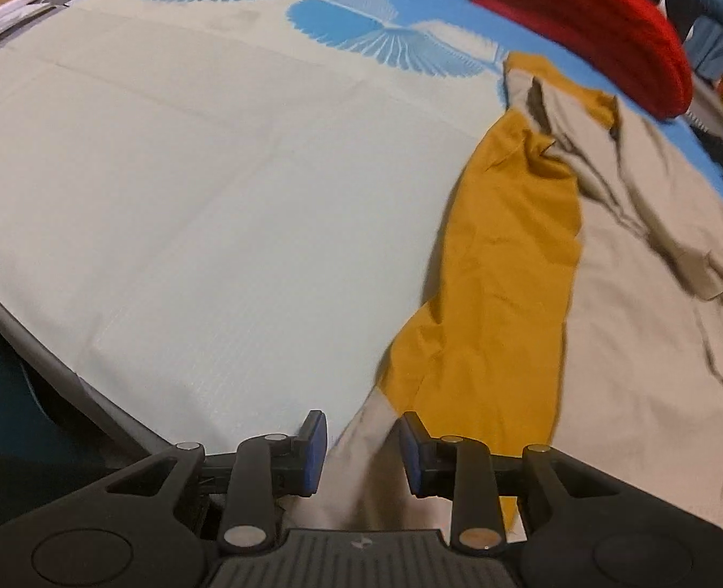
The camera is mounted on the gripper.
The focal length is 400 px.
Compare the point at column 681, row 350 with the point at column 273, row 316: which one is closer to the camera? point at column 273, row 316
Along the viewing direction, how far away is the point at column 356, row 572? Give it in cm. 4.9
Less than 16 centimeters between the lens and the point at column 419, row 253? Return a boolean. false
